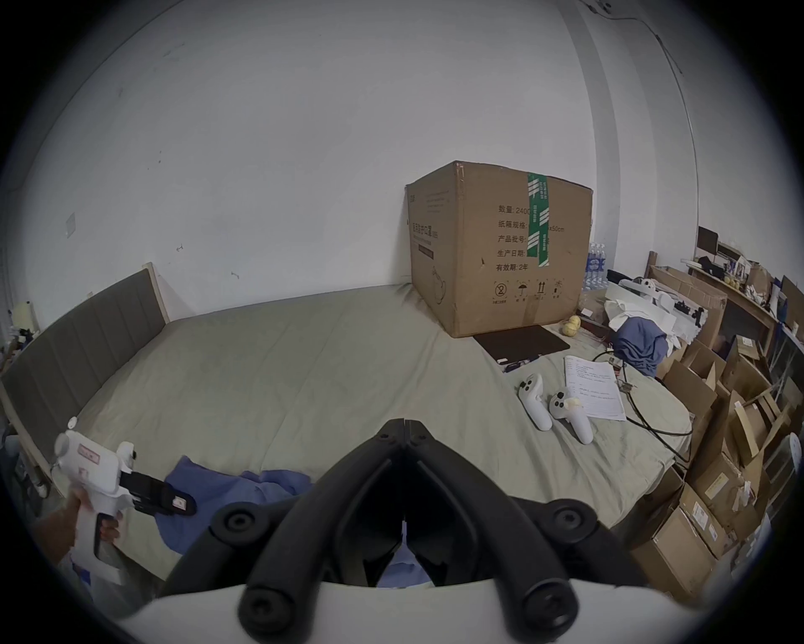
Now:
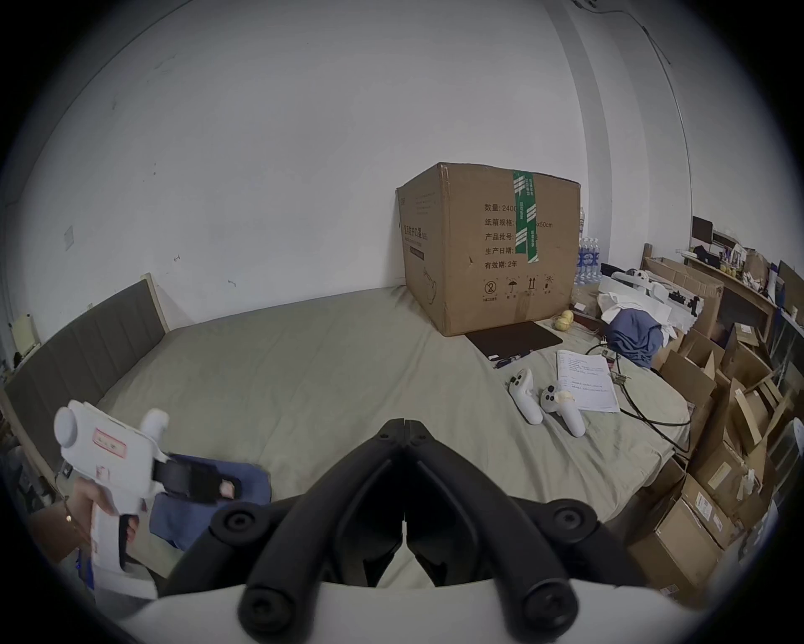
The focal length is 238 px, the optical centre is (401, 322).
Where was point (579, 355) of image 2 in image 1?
[586, 362]
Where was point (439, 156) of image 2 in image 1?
[450, 154]
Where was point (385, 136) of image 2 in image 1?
[397, 132]
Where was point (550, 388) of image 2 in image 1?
[560, 394]
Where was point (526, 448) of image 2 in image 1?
[536, 454]
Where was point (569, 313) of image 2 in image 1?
[576, 319]
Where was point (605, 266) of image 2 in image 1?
[612, 273]
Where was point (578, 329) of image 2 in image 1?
[585, 335]
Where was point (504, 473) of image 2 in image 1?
[514, 479]
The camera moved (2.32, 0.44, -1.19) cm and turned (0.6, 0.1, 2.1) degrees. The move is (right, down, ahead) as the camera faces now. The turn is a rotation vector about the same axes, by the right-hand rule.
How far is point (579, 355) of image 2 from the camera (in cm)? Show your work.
In image 1: (586, 362)
Lens distortion: too large to triangulate
Estimated depth: about 52.7 cm
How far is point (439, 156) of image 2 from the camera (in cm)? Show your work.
In image 1: (450, 154)
Lens distortion: too large to triangulate
Estimated depth: about 98.3 cm
